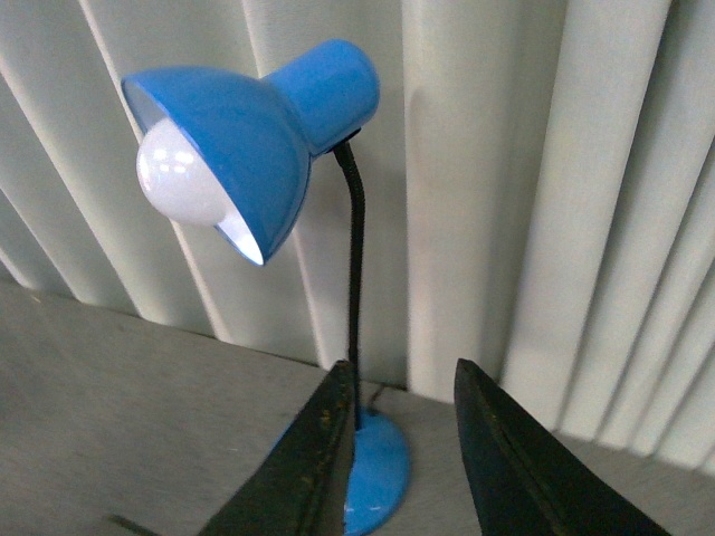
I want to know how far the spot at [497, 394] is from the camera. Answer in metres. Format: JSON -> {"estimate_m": 0.086}
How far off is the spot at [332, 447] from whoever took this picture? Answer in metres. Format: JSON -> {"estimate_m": 0.072}
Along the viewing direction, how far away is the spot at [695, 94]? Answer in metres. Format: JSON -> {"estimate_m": 0.231}
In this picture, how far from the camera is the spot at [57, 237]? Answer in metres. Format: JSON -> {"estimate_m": 0.569}
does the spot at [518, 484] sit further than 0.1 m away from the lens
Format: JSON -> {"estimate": false}
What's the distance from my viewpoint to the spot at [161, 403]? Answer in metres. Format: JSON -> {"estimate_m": 0.510}
